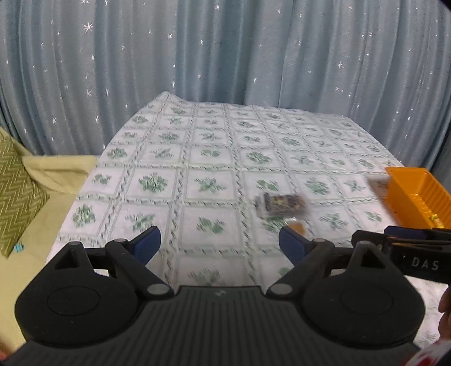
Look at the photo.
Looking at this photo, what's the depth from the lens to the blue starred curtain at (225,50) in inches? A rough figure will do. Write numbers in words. twenty-six inches
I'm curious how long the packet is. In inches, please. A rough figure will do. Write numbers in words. three inches
